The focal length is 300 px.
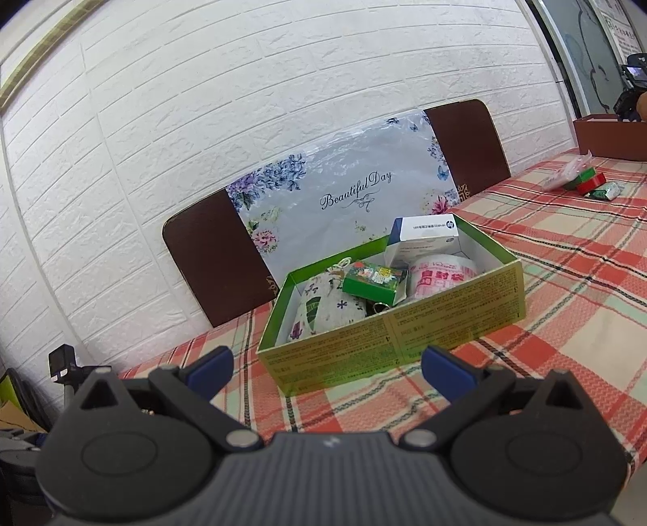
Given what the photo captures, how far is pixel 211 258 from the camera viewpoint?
0.58 metres

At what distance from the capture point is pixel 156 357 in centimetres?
57.9

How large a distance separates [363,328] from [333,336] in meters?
0.03

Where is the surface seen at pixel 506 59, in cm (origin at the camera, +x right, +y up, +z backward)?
(54.2, 68.5, -62.2)

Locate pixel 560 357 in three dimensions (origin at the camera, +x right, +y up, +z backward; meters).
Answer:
(0.194, -0.065, -0.194)

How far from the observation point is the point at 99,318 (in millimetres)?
559

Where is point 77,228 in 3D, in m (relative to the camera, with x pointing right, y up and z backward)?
(-0.578, 0.117, -0.496)

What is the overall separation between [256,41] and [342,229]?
47.3 centimetres

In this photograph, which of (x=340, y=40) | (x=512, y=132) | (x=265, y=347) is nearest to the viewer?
(x=265, y=347)

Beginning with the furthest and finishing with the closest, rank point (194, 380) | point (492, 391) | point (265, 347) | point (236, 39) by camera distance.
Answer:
point (236, 39)
point (265, 347)
point (194, 380)
point (492, 391)

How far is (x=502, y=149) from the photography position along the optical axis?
66.4cm

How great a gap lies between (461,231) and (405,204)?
25.4cm

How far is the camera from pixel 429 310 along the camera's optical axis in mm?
259

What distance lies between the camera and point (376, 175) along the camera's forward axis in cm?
60.8

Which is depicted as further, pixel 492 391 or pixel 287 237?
pixel 287 237

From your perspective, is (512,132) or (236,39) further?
(512,132)

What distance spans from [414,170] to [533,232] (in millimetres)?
319

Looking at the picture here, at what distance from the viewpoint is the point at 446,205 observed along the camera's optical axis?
0.66 m

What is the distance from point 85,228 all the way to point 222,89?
1.408 ft

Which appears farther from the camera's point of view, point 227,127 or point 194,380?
point 227,127

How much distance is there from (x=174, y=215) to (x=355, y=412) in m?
0.51

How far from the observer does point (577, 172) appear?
404 mm

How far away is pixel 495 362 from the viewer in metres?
0.23
